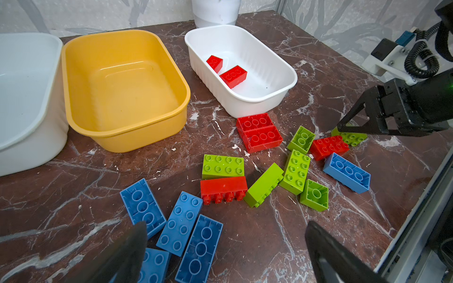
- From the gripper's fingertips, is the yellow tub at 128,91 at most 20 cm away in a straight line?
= no
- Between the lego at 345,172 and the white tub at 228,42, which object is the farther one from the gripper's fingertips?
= white tub
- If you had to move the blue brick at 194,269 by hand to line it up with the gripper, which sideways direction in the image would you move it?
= right
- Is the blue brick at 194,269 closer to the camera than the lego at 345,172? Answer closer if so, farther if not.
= closer
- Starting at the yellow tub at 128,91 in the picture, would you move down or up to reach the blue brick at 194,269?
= down
